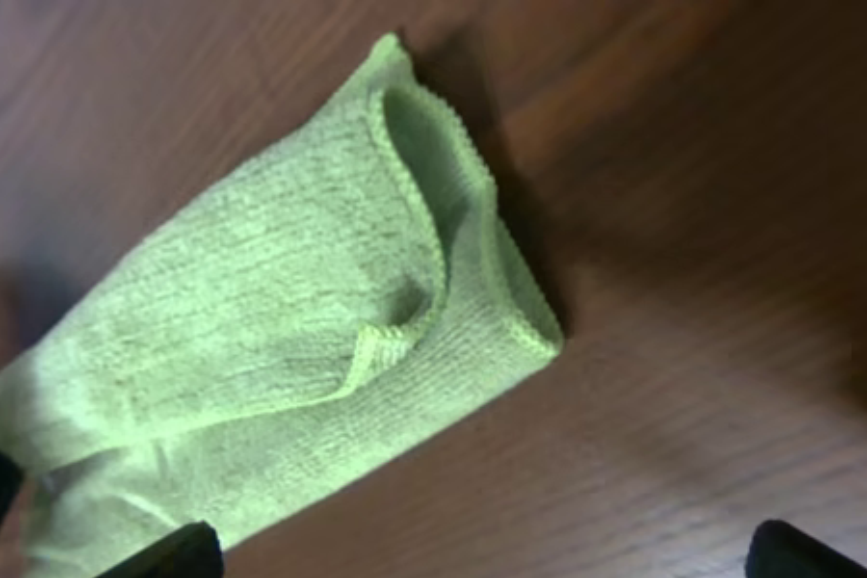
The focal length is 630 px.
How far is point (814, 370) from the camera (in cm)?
12.8
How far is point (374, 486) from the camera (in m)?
0.20
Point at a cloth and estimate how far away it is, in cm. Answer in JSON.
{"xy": [320, 316], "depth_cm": 17.8}
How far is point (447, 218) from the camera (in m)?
0.16
